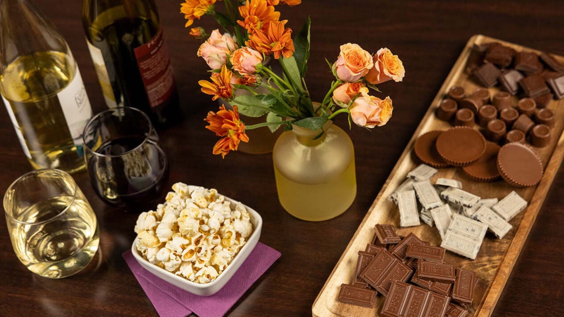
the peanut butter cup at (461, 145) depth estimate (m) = 1.056
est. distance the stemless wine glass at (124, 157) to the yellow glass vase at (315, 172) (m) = 0.187
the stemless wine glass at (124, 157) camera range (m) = 0.986
